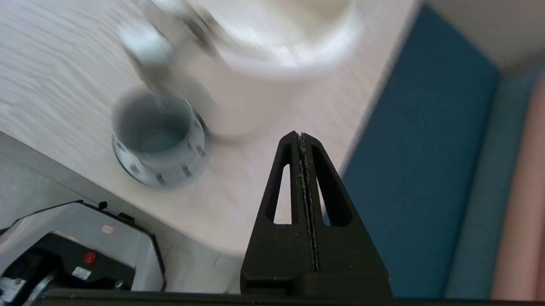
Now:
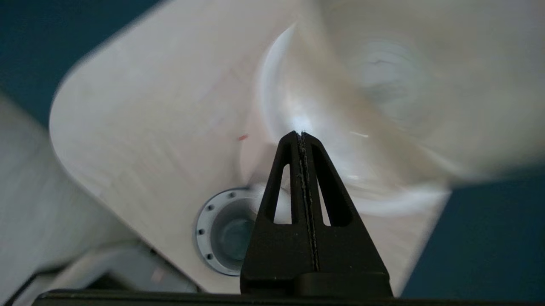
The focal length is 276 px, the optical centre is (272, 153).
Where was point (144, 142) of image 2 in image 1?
[45, 65]
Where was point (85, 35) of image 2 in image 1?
out of view
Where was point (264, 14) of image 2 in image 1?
out of view
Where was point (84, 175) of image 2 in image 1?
out of view
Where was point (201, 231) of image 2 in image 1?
[119, 144]
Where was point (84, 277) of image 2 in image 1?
[26, 241]
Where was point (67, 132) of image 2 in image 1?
out of view
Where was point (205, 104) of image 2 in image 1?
[112, 22]
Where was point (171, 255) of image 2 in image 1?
[96, 178]
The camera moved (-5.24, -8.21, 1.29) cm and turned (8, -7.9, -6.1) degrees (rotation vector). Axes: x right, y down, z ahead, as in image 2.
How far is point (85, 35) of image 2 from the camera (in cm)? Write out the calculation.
In image 1: out of view, so can't triangulate
Depth: about 77.4 cm
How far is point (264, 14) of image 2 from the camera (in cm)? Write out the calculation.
In image 1: out of view, so can't triangulate
Depth: about 55.4 cm
